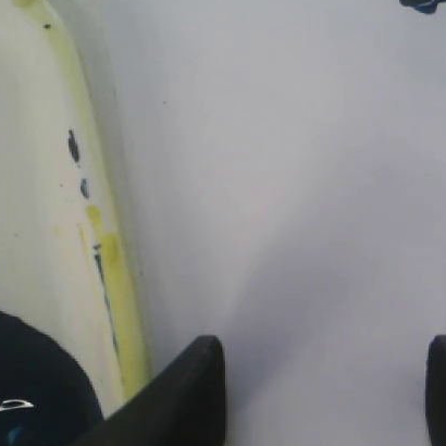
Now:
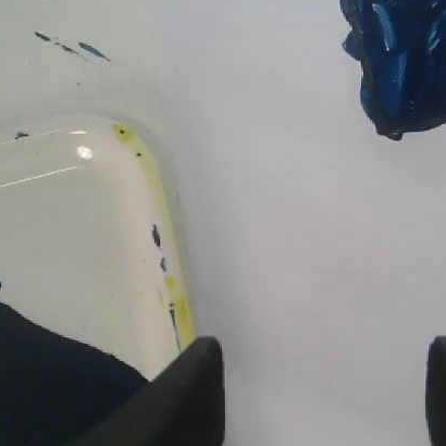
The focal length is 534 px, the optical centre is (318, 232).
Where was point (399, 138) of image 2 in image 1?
[432, 10]
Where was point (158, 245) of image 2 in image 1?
[76, 160]
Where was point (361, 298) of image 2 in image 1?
[373, 239]
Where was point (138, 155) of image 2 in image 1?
[46, 26]
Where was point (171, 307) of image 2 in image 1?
[96, 250]
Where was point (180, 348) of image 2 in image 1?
[111, 312]
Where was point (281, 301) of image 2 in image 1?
[259, 243]
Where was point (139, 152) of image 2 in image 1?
[47, 23]
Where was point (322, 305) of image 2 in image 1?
[317, 248]
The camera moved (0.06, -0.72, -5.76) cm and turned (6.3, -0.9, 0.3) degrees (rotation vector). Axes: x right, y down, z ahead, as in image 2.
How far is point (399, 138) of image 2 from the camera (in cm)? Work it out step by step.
Same point in image 1: (432, 10)
Lens distortion: small
Without the rotation = (432, 10) rotated by (-6.3, 0.9, -0.3) degrees = (435, 75)
Shift in y = 75 - 138 = -63 px
Pixels from centre = 75 - 232 = -157 px
Depth = (focal length * move down - pixels from centre * move ahead) / shift = (534 * (-0.72) - (-157) * (-5.76)) / (-63) = (-384.48 - 904.32) / (-63) = -1288.8 / (-63) = 20.5 cm
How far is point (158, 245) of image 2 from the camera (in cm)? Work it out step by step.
Same point in image 1: (76, 160)
Lens distortion: small
Without the rotation = (76, 160) rotated by (-6.3, 0.9, -0.3) degrees = (88, 221)
Shift in x = 88 - 158 = -70 px
Pixels from centre = 88 - 318 = -230 px
Depth = (focal length * move right - pixels from centre * move ahead) / shift = (534 * 0.06 - (-230) * (-5.76)) / (-70) = (32.04 - 1324.8) / (-70) = -1292.76 / (-70) = 18.5 cm
